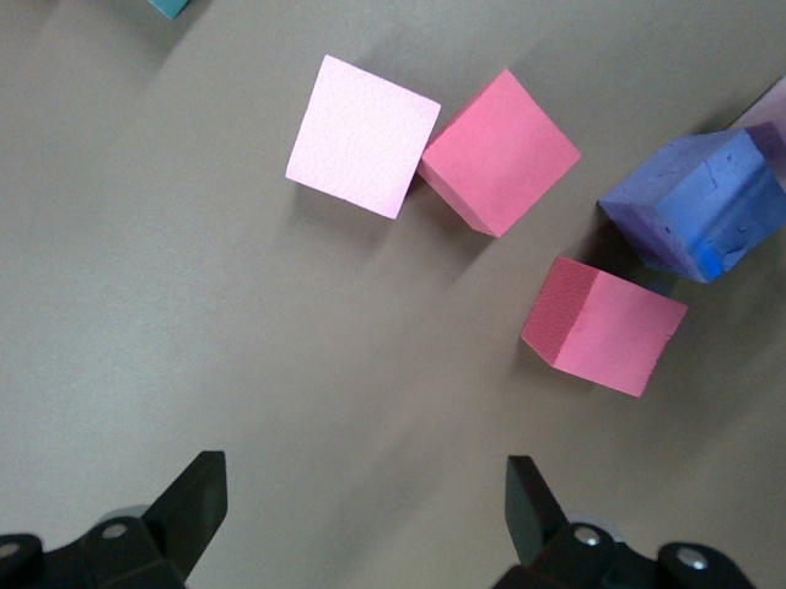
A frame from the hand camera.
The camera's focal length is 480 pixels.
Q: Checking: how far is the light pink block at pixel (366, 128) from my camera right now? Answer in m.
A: 0.227 meters.
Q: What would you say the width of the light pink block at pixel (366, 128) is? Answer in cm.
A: 5.8 centimeters.
